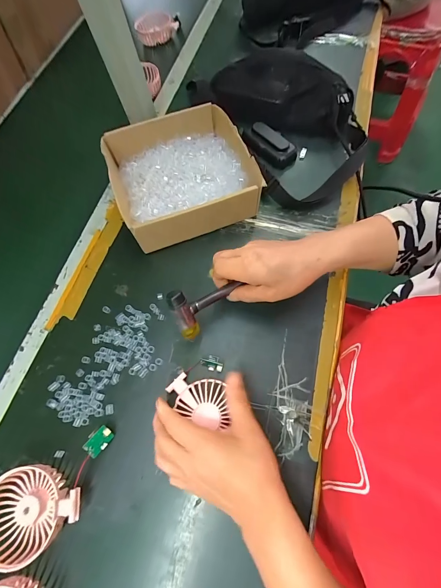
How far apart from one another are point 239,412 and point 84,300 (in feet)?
0.93

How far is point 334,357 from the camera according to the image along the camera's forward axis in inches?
14.18

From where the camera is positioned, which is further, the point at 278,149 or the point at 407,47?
the point at 407,47

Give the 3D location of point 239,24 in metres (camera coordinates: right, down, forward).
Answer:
(0.040, -0.573, 0.569)

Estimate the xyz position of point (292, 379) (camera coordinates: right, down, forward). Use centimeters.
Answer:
(9.4, 11.1, 35.0)

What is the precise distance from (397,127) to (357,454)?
1.44m

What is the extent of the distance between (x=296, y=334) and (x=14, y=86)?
30.06 inches

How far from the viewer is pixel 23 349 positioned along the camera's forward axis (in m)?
0.39

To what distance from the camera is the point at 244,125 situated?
0.50 m

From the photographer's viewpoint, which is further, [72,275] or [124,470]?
[72,275]

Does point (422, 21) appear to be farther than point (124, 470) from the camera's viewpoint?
Yes

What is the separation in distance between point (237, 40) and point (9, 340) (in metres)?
0.91

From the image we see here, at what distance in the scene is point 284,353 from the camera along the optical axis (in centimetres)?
36.4

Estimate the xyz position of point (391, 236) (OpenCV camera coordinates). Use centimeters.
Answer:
(20.2, -6.8, 31.6)

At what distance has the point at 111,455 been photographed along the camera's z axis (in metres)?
0.33

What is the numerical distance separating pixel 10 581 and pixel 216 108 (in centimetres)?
65.6

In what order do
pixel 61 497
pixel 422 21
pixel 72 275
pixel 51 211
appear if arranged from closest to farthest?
pixel 61 497 < pixel 72 275 < pixel 51 211 < pixel 422 21

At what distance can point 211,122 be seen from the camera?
0.46m

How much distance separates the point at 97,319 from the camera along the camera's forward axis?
39.1 centimetres

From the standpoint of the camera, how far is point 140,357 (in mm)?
368

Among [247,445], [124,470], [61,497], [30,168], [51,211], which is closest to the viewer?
[247,445]

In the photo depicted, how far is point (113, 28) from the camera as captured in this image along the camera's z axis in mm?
366

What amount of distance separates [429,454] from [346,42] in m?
0.77
